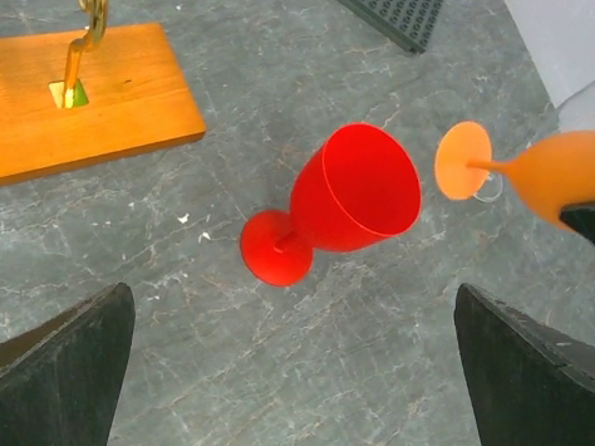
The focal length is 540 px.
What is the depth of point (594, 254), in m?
0.733
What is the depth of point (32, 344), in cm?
10.0
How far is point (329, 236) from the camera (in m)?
0.392
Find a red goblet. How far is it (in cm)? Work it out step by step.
Location: (357, 191)
Opposite edges: (296, 179), (364, 246)
Size in the image = sqrt((364 - 296)^2 + (246 - 179)^2) = 95 px
True size ≈ 6.9 cm
Distance = focal length * true size / size in the image = 540 * 6.9 / 95 = 39.2 cm
